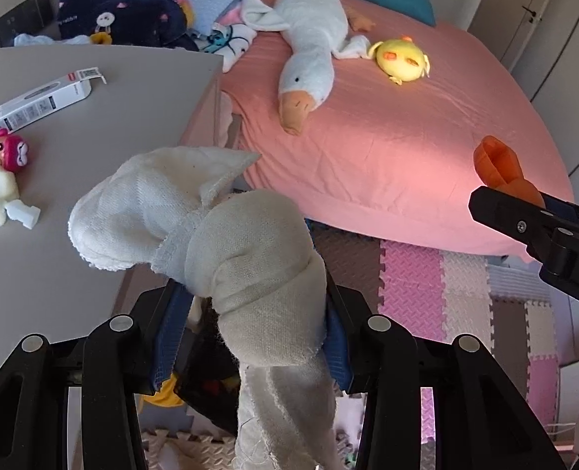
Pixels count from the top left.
Question: the depth at the spot at pixel (467, 75), in inches? Format: JSON
Answer: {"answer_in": 44.5}

Question: Which would the camera see as farther away: the spot at pixel (289, 82) or the spot at pixel (430, 237)? Format: JSON
Answer: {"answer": "spot at pixel (430, 237)"}

Question: From the camera's point of view, is the spot at pixel (198, 377) more than 16 in away? Format: JSON
Answer: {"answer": true}

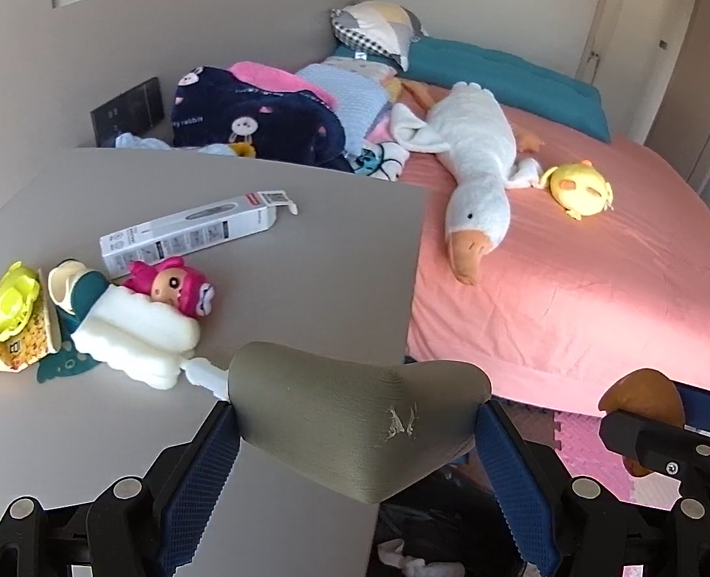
Question: the depth at the spot at pixel (69, 213), in inches? Format: JSON
Answer: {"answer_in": 13.1}

Question: Which would the camera see as farther away: the spot at pixel (528, 409) or the spot at pixel (69, 258)? Format: JSON
Answer: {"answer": "spot at pixel (528, 409)"}

Question: From the camera's point of view, is the spot at pixel (522, 163) more than 21 in away? Format: JSON
Answer: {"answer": true}

